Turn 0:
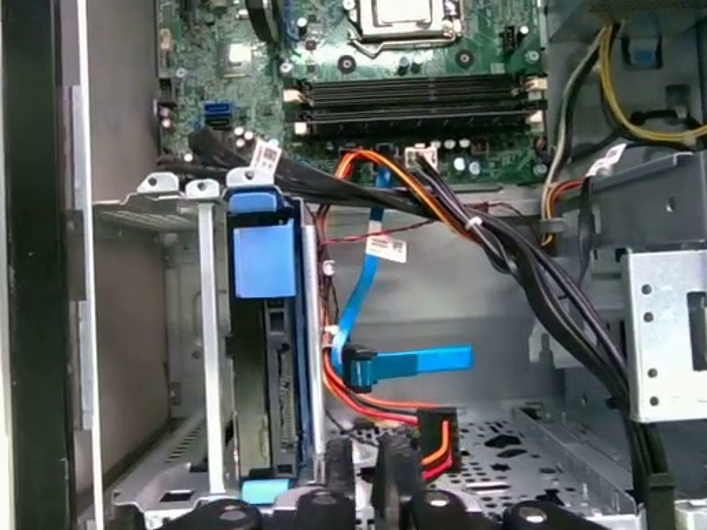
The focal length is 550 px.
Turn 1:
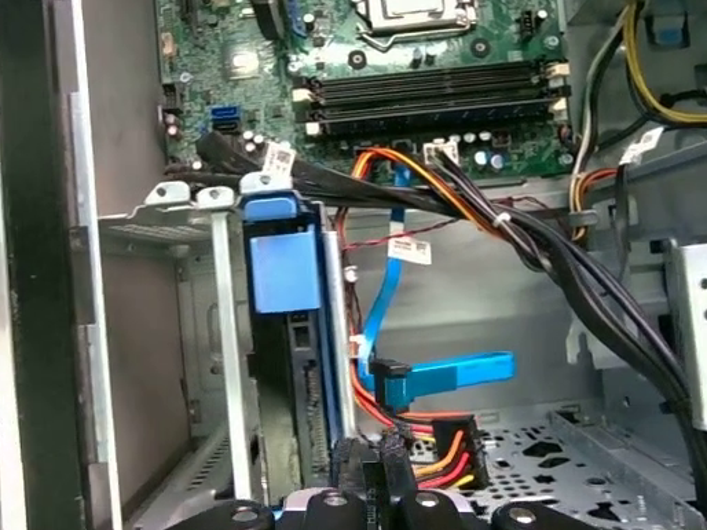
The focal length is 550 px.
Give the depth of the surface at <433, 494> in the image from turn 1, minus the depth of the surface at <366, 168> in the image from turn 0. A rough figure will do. -21 centimeters
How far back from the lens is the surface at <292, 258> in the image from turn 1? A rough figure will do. around 18 centimeters
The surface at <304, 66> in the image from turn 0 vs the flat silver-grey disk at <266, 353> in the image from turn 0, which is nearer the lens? the flat silver-grey disk at <266, 353> in the image from turn 0
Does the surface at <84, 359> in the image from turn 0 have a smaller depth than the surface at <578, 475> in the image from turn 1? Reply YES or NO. YES
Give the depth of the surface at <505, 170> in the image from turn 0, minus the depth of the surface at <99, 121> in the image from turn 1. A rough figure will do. 12 centimeters
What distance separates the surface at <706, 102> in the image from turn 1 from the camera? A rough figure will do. around 34 centimeters
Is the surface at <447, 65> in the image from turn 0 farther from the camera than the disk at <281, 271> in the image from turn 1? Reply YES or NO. YES
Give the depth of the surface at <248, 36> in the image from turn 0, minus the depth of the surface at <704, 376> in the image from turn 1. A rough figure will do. 16 centimeters
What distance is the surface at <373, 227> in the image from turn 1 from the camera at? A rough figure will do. around 30 centimeters
